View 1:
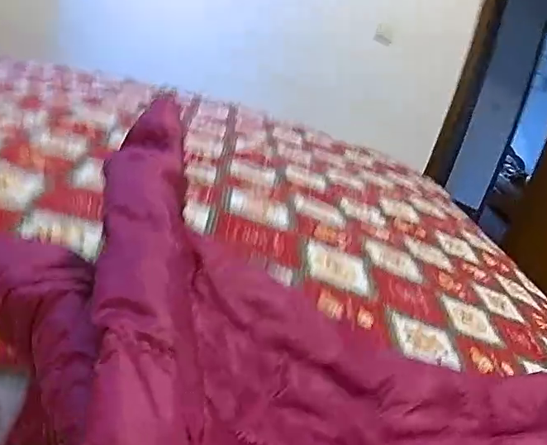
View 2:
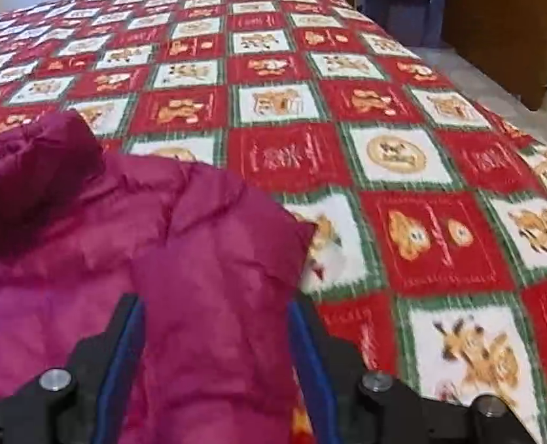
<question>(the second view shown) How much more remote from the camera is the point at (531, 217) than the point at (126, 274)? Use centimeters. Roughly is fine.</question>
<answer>8 cm</answer>
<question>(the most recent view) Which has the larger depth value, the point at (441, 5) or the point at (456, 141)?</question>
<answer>The point at (441, 5)</answer>
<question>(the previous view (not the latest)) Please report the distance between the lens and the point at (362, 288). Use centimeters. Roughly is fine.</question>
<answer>56 cm</answer>
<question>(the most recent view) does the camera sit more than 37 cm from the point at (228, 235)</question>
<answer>Nope</answer>
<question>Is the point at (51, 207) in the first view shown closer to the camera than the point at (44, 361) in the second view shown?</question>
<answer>Nope</answer>
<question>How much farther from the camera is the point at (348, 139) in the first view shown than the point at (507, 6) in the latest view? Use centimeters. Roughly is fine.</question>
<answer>80 cm</answer>
